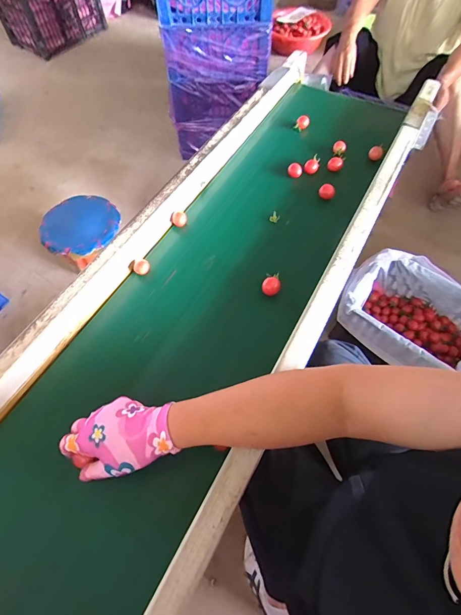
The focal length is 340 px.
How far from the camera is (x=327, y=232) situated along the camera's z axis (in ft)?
2.196

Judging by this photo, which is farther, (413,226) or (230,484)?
(413,226)

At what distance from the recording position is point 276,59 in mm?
1913

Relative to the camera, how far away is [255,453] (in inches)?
15.76

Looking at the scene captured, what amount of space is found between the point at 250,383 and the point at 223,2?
127.1cm

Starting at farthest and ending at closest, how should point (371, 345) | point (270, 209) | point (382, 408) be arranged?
point (371, 345), point (270, 209), point (382, 408)

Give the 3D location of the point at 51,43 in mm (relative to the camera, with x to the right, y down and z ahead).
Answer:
(-1086, -1604, 2081)

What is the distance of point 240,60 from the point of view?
1221 mm

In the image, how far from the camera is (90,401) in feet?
1.810

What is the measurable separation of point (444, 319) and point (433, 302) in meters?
0.057

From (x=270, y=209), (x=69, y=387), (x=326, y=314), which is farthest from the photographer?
(x=270, y=209)

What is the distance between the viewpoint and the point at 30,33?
202.6cm

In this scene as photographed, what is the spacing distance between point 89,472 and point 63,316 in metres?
0.224

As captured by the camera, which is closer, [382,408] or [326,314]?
[382,408]

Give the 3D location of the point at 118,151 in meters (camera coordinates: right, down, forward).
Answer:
(-0.524, -0.728, 1.599)

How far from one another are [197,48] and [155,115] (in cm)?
59.3

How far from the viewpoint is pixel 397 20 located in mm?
1278

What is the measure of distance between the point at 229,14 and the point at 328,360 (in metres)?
1.177

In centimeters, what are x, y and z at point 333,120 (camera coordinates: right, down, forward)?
(30.0, -54.4, 99.7)

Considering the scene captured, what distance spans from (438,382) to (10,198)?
170.7 cm

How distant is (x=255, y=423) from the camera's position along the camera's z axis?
374mm

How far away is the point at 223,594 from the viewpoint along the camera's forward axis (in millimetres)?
799

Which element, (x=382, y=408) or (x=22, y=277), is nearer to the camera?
(x=382, y=408)
